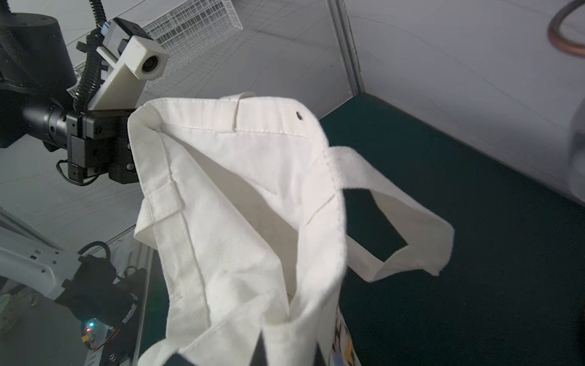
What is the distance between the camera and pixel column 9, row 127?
roughly 258 mm

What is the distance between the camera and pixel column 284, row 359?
roughly 66 mm

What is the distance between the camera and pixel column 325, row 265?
roughly 85 mm

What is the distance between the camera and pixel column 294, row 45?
roughly 686 mm

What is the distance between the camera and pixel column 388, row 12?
roughly 544 mm

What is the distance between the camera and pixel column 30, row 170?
roughly 617 mm

